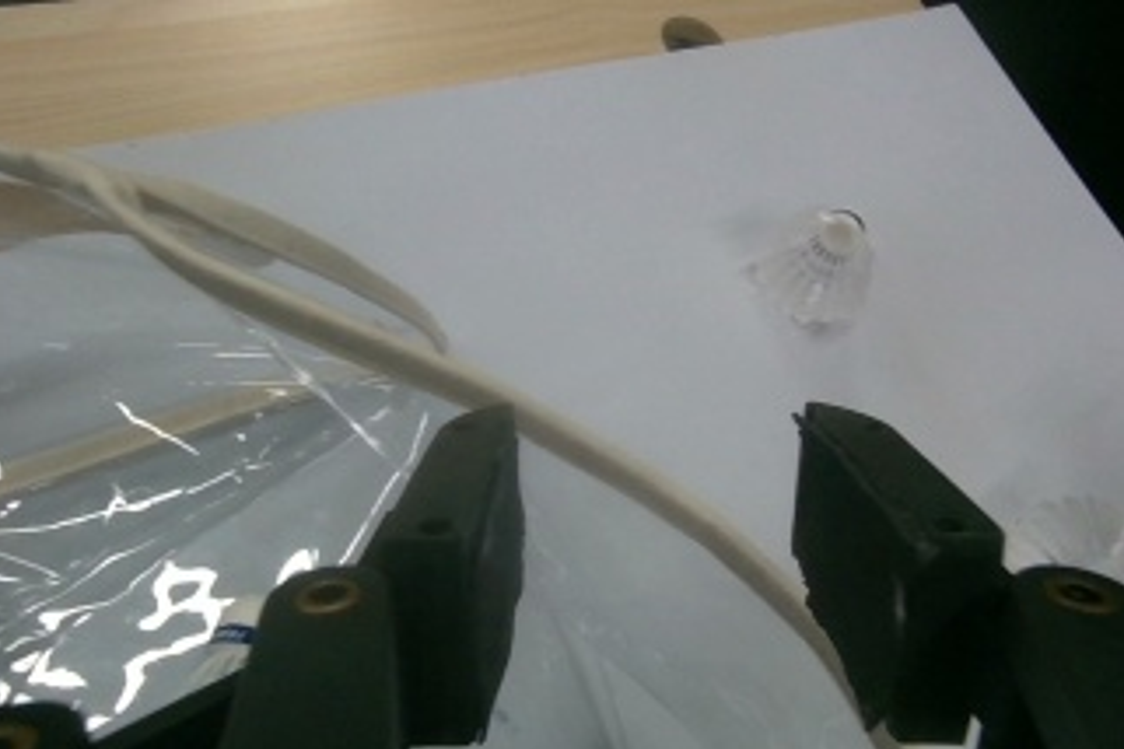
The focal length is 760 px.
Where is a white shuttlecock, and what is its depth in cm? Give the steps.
Location: (814, 271)
Edges: (792, 234), (861, 308)
Span in the image = √((861 − 792)² + (308 − 234)²) = 101 px
True span ≈ 6.0 cm
Depth = focal length × true span / span in the image = 760 × 6.0 / 101 = 45.1 cm
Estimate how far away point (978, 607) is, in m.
0.071
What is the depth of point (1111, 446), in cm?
47.7
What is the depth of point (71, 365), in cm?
29.3
